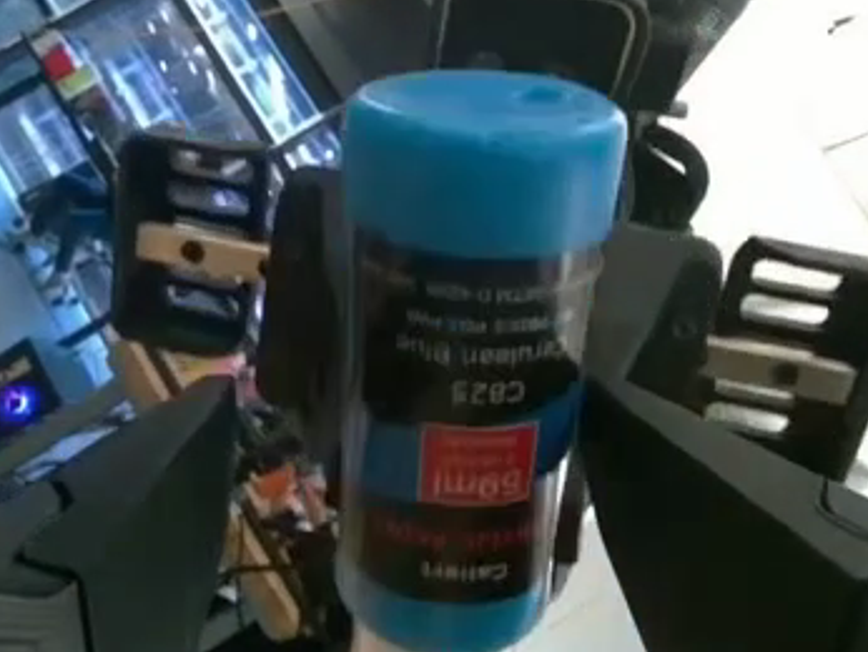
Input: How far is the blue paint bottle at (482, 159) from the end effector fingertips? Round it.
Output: It measures 0.04 m.
